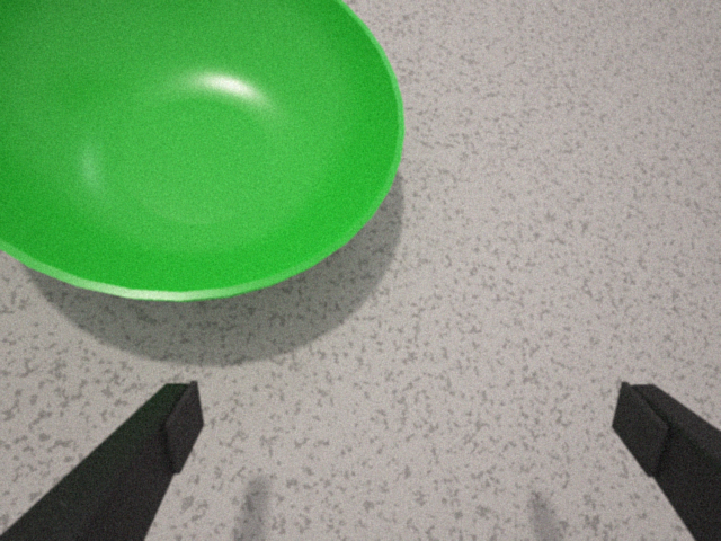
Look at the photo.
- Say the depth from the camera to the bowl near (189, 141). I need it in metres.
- 0.247 metres
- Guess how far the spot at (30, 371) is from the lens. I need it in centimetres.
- 19.4 centimetres
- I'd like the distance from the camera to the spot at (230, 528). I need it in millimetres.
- 189 millimetres
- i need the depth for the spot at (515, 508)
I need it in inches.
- 8.5 inches
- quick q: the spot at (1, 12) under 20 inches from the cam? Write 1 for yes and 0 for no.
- 1
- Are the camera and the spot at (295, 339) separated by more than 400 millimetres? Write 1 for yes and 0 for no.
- 0
